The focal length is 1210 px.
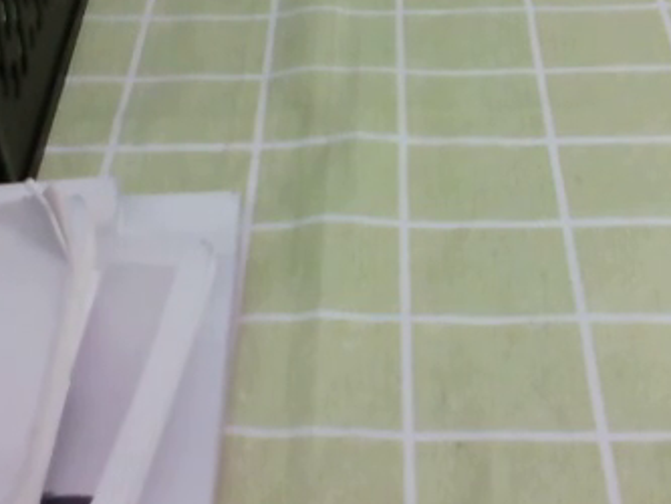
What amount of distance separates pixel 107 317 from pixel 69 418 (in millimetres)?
30

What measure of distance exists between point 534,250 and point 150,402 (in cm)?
12.8

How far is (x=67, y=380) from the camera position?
0.26 m

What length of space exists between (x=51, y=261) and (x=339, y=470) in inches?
3.32

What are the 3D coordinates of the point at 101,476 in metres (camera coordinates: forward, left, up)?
(0.254, 0.048, -0.047)

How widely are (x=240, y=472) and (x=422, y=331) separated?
0.210 feet

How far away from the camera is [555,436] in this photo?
0.981ft

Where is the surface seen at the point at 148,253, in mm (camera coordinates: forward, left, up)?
(302, 47, 0)

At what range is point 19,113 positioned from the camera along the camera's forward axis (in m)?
0.36

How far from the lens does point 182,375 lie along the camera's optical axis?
27.8cm

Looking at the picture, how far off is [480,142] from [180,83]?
0.10 m

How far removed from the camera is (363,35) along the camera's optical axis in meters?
0.43

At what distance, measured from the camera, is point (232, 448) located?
0.30m

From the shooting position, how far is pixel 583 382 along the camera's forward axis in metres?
0.31

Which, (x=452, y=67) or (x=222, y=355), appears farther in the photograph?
(x=452, y=67)

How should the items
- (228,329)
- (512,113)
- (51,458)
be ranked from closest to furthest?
(51,458), (228,329), (512,113)

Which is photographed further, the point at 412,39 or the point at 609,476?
the point at 412,39

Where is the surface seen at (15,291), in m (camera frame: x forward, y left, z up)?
(0.266, 0.070, -0.009)

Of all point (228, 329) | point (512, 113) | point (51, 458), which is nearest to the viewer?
point (51, 458)

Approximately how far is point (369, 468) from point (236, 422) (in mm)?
36

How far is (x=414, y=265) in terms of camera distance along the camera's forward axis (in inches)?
13.46

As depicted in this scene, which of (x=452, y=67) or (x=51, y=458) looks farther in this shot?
(x=452, y=67)

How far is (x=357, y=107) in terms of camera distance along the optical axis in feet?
1.30
